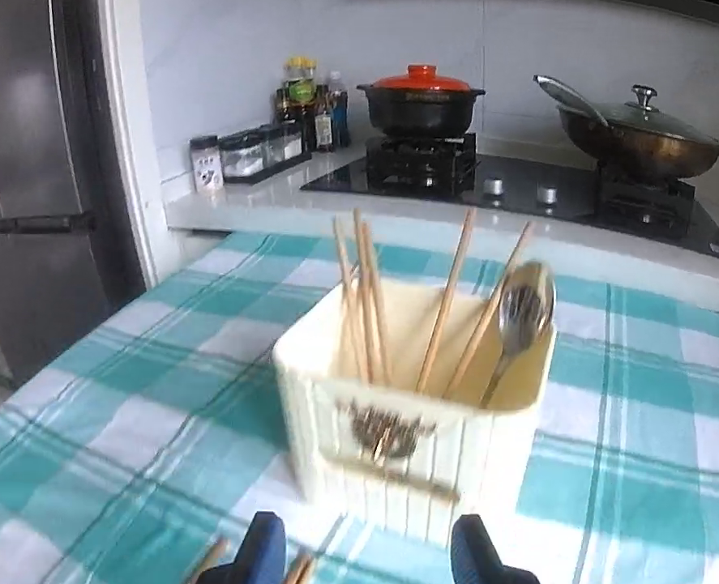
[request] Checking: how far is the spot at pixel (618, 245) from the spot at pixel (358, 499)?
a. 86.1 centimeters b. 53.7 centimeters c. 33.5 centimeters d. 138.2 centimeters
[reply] b
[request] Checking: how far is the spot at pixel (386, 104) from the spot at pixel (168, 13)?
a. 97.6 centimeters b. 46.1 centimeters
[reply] b
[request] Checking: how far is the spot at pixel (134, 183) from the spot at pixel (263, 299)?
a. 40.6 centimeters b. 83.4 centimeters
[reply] a
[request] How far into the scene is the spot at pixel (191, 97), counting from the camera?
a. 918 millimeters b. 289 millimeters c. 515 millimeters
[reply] a
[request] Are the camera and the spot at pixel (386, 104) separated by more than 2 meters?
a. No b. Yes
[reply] a
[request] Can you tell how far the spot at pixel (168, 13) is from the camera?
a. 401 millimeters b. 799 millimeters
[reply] b
